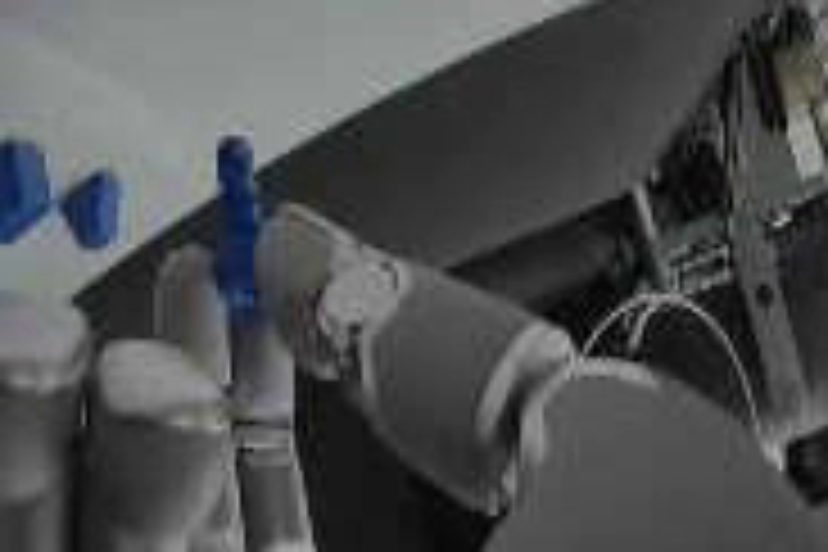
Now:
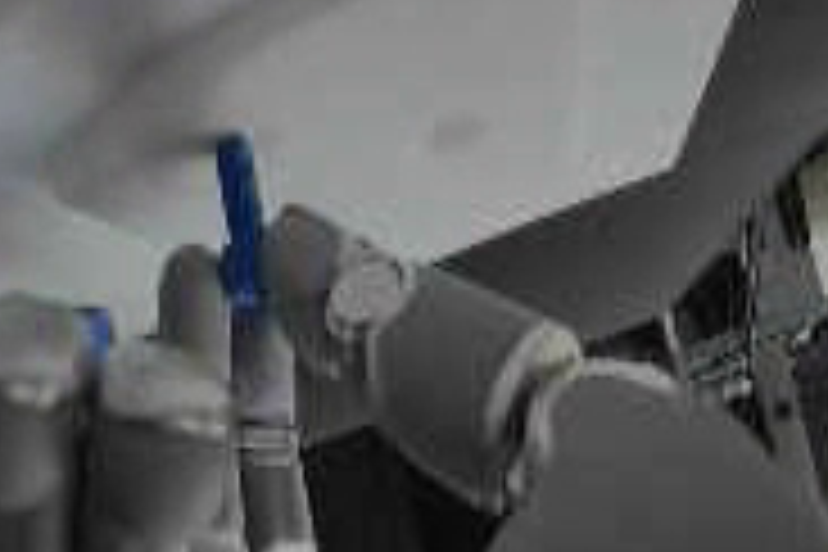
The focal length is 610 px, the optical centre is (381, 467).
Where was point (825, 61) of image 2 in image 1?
out of view
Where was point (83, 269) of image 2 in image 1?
[7, 92]
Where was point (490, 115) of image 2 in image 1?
out of view
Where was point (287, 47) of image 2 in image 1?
out of view
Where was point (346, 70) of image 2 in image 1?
out of view
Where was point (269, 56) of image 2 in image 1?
out of view
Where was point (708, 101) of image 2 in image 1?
out of view
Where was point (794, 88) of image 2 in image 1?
out of view
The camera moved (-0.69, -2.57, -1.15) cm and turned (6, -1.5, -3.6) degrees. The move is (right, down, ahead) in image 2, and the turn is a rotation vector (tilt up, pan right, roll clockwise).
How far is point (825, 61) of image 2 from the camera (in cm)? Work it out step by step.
Match in image 1: out of view, so can't triangulate
Estimated depth ≈ 16.5 cm
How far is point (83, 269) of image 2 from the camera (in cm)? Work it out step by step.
Match in image 1: (7, 92)
Lens distortion: too large to triangulate
Estimated depth ≈ 15.1 cm
